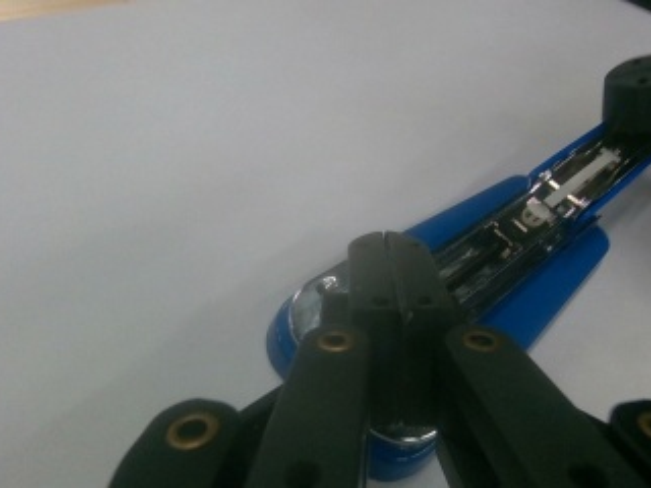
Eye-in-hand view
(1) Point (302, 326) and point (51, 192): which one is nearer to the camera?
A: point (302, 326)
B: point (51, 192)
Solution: A
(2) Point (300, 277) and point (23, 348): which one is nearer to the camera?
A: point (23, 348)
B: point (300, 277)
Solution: A
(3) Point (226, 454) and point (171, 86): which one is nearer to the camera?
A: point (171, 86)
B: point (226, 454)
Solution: B
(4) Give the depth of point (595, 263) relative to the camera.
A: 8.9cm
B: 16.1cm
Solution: B
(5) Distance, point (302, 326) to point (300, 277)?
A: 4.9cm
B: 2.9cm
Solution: A
